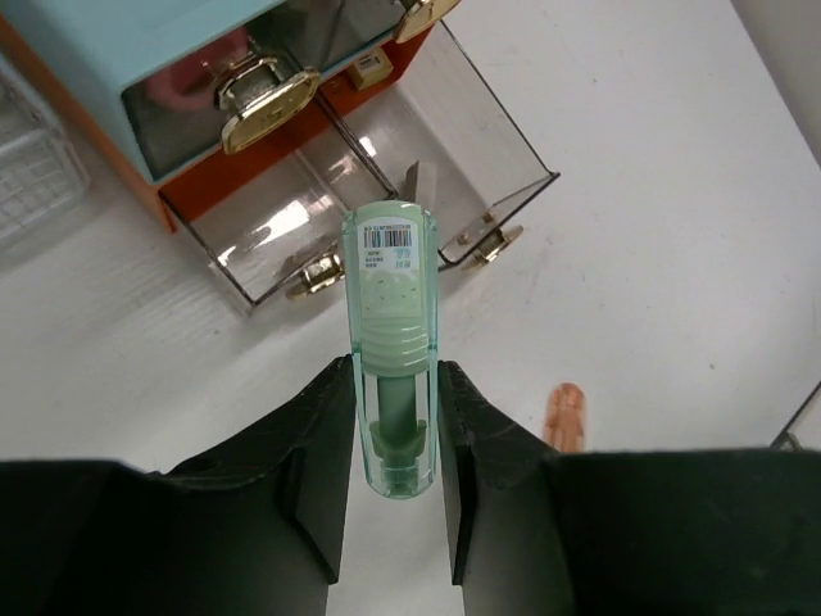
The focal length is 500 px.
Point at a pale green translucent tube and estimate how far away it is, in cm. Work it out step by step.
Position in the image: (391, 336)
Opposite edges: (387, 200), (397, 498)
Size in the image = sqrt((397 - 387)^2 + (498 - 200)^2) = 298 px
Physical size: about 8.6 cm
Distance = focal length * physical size / size in the image = 500 * 8.6 / 298 = 14.4 cm
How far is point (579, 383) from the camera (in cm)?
33.1
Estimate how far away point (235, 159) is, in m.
0.263
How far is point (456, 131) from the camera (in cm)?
31.6
